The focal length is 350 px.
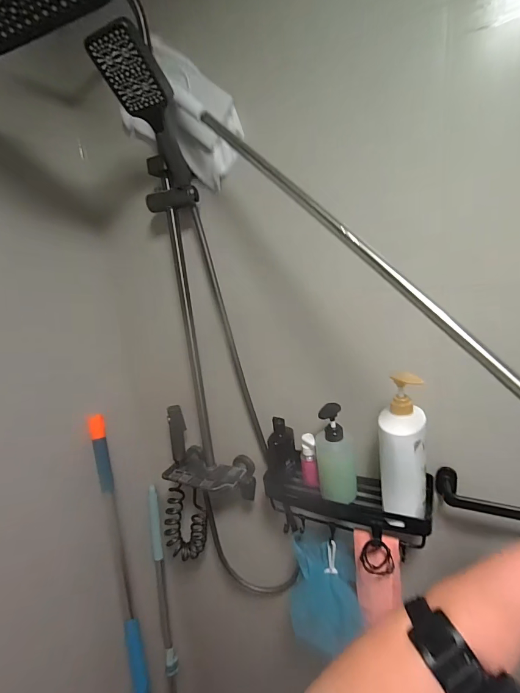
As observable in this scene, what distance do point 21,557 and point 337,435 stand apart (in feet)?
2.726

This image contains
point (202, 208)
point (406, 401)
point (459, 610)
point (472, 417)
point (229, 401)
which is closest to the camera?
point (459, 610)

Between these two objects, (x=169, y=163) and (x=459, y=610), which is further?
(x=169, y=163)

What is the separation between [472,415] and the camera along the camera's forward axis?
0.652 meters

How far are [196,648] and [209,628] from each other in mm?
90

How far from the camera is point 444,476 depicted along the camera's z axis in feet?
2.168

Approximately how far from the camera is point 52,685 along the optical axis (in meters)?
0.867

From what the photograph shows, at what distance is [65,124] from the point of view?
0.889m

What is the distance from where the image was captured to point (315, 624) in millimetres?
668

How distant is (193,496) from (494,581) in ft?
2.527

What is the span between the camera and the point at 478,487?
637mm

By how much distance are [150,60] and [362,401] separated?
674 mm

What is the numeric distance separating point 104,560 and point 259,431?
1.921 ft

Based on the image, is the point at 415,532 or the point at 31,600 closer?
the point at 415,532

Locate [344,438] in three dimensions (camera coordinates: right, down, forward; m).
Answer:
(0.166, 0.180, 0.692)

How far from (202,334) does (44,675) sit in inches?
36.09

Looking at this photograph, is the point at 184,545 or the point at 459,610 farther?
the point at 184,545

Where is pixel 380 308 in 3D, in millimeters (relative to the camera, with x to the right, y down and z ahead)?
(231, -73, 675)

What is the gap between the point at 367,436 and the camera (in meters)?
0.696

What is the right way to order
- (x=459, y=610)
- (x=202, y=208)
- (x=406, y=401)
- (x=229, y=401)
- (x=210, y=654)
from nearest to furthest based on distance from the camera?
(x=459, y=610) → (x=406, y=401) → (x=202, y=208) → (x=229, y=401) → (x=210, y=654)

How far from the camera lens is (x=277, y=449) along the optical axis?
0.747 m

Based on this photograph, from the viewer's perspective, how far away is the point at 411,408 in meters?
0.571

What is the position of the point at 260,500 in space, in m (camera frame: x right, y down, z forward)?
(0.001, 0.397, 0.908)
